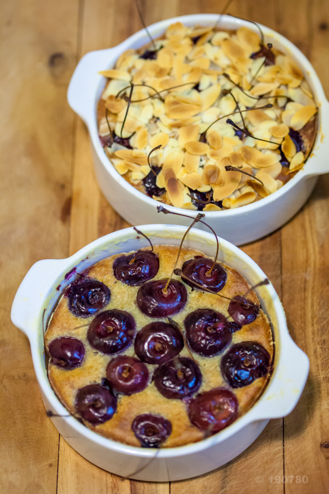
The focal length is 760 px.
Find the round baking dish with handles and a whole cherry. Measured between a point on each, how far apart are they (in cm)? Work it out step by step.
Round baking dish with handles: pixel (166, 459), depth ≈ 33.8 cm
Whole cherry: pixel (244, 364), depth ≈ 35.0 cm
Gap in the image plane ≈ 5.4 cm
Depth gap = 35.0 − 33.8 = 1.2 cm
Distance = √(gap in the image plane² + depth gap²) = √(5.4² + 1.2²) = 5.5 cm
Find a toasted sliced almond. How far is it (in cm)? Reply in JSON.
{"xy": [116, 75], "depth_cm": 43.5}
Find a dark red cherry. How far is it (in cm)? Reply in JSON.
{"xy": [162, 299], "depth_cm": 36.4}
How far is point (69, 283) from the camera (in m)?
0.381
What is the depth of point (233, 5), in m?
0.493
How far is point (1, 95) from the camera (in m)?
0.480
